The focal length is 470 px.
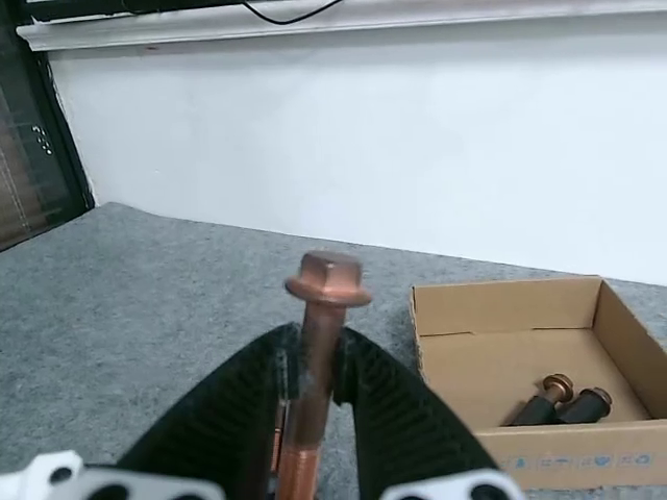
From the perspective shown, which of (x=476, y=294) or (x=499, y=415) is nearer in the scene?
(x=499, y=415)

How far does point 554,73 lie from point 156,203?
1.805 ft

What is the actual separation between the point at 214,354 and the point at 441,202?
27.7 cm

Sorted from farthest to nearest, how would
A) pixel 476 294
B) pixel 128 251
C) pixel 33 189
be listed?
pixel 33 189
pixel 128 251
pixel 476 294

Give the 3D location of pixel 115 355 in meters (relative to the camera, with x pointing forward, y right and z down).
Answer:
(0.406, -0.197, 0.091)

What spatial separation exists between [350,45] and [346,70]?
0.024 m

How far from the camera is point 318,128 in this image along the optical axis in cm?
52.3

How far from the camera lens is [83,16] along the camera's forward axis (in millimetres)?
535

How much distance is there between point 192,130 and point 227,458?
0.576m

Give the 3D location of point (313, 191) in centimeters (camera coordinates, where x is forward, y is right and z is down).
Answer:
(56.7, -3.8, -7.1)

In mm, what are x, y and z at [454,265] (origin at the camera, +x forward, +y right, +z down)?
(493, 116, 16)

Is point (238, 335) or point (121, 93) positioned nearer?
point (238, 335)

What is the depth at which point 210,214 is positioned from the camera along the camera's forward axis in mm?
660

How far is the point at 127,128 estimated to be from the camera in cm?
64.3

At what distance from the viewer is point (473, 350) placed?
378 millimetres

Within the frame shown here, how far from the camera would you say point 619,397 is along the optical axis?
32.5 cm

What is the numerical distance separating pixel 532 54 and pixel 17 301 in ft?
1.829

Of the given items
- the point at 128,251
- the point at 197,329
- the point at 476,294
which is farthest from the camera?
the point at 128,251

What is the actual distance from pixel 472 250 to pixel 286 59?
28.5 cm

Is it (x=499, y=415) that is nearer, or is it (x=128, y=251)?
(x=499, y=415)

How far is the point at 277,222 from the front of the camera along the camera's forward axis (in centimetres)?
61.3

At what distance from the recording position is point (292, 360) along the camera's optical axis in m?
0.109

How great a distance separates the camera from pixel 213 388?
0.093m
